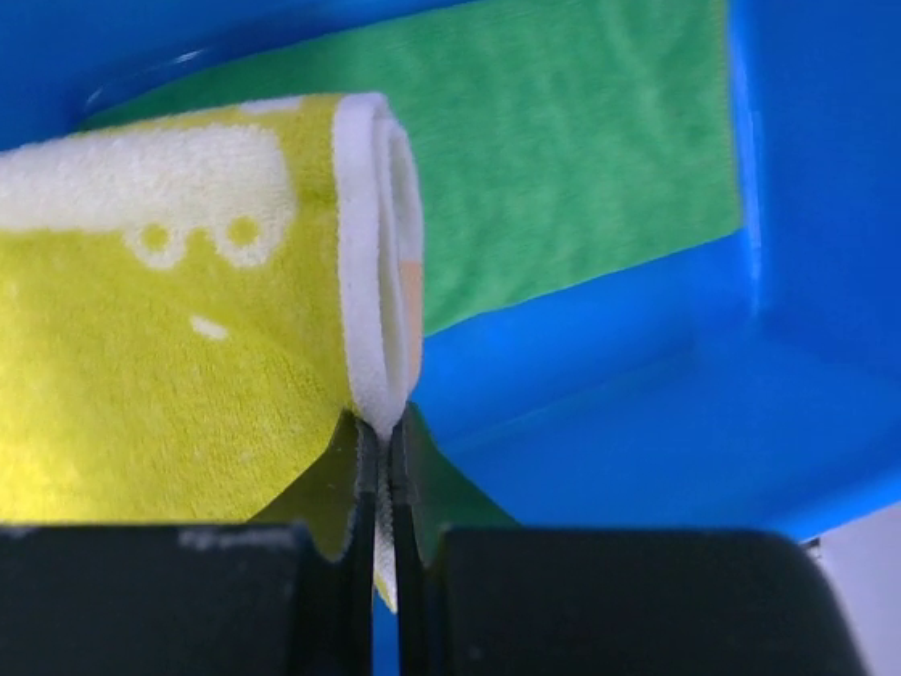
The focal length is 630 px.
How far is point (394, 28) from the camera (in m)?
0.268
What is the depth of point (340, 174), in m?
0.127
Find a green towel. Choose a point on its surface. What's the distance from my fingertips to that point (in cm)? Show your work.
Where the fingertips would meet: pixel (385, 414), depth ≈ 14.9 cm
Green towel: pixel (563, 107), depth ≈ 29.8 cm
Forward = object depth − fingertip depth = 29.8 − 14.9 = 14.9 cm
Right of the fingertips ≈ 8.3 cm
Down from the fingertips ≈ -12.6 cm
Distance = √(forward² + right² + down²) = √(14.9² + 8.3² + (-12.6)²) = 21.2 cm
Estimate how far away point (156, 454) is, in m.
0.173
